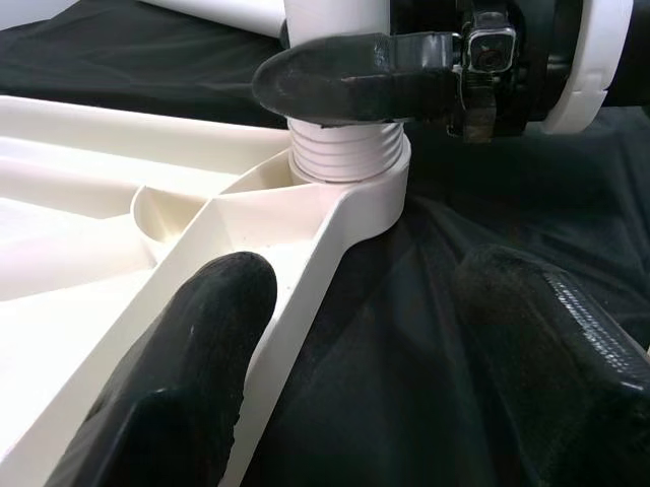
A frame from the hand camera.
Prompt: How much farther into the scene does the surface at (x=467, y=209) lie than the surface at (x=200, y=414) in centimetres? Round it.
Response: around 13 centimeters

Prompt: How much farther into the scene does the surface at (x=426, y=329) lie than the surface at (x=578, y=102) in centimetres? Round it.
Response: around 3 centimeters

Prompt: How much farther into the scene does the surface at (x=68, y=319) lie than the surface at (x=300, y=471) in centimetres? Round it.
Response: around 4 centimeters

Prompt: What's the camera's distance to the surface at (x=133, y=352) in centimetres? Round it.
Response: around 7 centimeters

